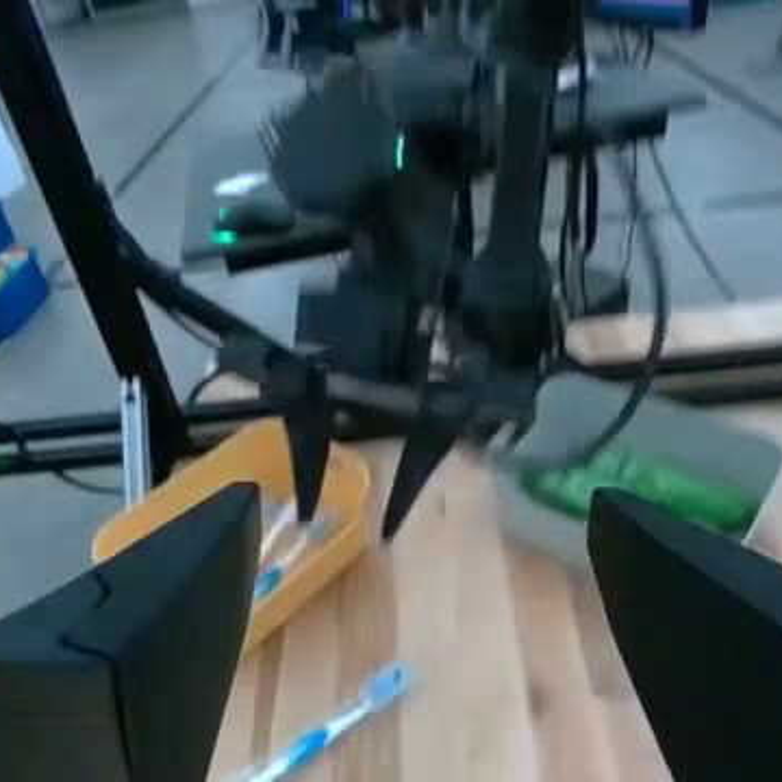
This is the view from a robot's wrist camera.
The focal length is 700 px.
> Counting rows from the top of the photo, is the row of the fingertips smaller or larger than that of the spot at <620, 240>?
larger
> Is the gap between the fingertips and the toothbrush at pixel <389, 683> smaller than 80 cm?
yes
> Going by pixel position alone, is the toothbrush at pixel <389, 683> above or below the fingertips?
below
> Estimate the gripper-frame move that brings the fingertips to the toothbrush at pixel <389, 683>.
1.0 cm to the right / 31.4 cm down / 30.2 cm forward
